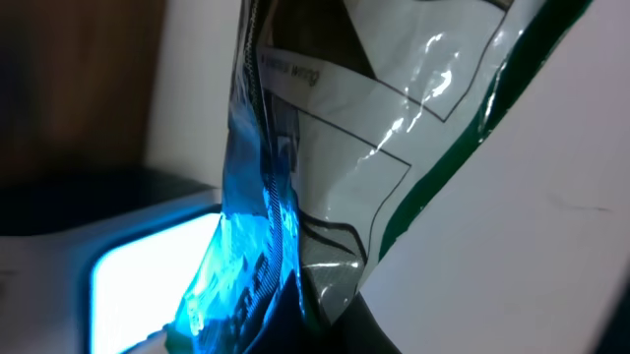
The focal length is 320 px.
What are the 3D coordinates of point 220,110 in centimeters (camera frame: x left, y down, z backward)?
(6.6, -4.7, -23.2)

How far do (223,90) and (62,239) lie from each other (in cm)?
14.4

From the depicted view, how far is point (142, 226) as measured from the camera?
142mm

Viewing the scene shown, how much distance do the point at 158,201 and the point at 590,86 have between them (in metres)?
0.258

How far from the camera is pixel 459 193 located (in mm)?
217

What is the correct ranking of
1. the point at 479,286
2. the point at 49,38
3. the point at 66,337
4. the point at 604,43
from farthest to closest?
the point at 479,286, the point at 604,43, the point at 49,38, the point at 66,337

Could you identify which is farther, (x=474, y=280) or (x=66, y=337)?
(x=474, y=280)

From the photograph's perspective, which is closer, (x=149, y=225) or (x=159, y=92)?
(x=149, y=225)

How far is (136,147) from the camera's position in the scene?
231 mm

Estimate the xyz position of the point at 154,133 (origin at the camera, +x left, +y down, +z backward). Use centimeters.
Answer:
(12.0, -3.2, -24.1)

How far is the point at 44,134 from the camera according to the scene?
160 millimetres

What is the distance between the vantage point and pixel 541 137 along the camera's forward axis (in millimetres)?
204

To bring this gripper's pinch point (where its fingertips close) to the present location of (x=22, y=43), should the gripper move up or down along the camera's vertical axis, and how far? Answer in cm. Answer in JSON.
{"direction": "up", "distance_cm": 9.2}

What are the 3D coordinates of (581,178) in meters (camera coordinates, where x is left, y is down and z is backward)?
(-0.176, 0.002, -0.206)

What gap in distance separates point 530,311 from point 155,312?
24.9cm

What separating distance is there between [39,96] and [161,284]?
0.109 metres

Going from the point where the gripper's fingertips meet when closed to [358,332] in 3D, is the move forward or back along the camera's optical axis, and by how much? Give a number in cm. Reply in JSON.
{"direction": "back", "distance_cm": 3.5}

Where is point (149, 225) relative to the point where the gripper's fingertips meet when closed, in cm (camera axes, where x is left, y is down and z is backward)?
(7.4, -1.2, -5.0)

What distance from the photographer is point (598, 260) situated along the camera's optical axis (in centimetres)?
21.6

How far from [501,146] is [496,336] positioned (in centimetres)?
14.3

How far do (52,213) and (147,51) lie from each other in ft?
0.427

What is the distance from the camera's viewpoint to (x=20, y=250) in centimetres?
10.8

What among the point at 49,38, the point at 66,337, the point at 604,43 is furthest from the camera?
the point at 604,43

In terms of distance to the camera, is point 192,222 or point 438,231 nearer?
point 192,222

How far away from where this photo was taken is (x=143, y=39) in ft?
0.678

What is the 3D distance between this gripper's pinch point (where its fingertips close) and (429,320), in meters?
0.184

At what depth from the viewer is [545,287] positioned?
22.4 centimetres
